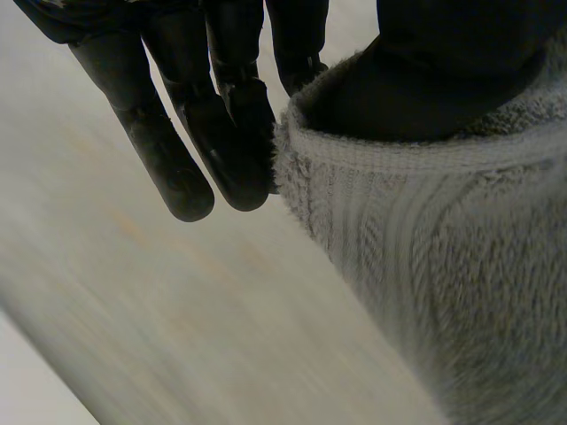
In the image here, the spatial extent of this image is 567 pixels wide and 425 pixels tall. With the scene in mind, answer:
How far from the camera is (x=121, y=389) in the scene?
0.507 metres

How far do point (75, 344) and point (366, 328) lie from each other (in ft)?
1.439

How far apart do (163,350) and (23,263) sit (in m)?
0.274

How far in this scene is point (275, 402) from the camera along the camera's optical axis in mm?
491

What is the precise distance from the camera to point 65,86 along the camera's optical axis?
2.041 ft

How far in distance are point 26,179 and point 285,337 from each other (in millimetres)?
510

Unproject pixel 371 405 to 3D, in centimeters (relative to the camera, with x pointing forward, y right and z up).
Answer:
(48.2, 12.2, -26.6)

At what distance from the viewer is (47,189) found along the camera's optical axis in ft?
1.907

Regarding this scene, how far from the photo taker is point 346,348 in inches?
19.69

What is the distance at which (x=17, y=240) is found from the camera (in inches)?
22.26

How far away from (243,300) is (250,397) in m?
0.136

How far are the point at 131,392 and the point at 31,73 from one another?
0.587 metres

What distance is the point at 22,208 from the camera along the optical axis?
576 millimetres

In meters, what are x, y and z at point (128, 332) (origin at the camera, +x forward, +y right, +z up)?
(0.523, -0.235, -0.177)

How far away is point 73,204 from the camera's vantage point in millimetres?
573

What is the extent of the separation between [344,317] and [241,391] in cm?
18.2

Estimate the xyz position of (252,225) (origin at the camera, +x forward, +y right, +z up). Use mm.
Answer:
(547, -51, -16)

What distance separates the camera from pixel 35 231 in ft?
1.860

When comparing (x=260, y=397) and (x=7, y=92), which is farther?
(x=7, y=92)
